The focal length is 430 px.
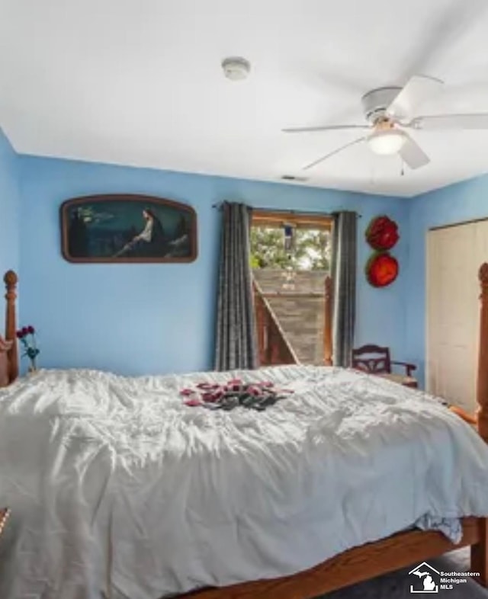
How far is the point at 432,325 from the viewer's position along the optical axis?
4289mm

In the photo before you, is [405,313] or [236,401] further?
[405,313]

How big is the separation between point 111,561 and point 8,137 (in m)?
2.79

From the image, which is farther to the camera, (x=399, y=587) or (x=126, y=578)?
(x=399, y=587)

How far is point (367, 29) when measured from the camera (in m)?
1.74

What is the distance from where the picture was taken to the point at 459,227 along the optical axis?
3.98 meters

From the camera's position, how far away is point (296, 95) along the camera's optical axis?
2.30m

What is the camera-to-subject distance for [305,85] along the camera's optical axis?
2.19 m

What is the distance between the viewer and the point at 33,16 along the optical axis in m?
1.66

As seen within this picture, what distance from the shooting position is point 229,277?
12.5 ft

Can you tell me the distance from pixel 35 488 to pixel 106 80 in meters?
1.89

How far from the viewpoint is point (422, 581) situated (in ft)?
6.31

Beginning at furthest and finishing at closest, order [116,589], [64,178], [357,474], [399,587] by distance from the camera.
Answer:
[64,178], [399,587], [357,474], [116,589]

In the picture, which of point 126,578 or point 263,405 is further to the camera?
point 263,405

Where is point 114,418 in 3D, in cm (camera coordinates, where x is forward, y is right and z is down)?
(194, -59, 54)

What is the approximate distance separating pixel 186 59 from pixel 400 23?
3.05 ft

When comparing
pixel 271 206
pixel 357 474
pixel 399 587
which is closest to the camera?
pixel 357 474

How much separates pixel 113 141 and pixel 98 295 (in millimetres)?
1233

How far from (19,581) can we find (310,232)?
12.3ft

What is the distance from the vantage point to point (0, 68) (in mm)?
2033

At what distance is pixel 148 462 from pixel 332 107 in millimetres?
2108

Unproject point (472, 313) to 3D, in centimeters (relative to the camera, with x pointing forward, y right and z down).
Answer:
(384, 206, 13)

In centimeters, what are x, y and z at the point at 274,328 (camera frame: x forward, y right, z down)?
(425, 30, 28)
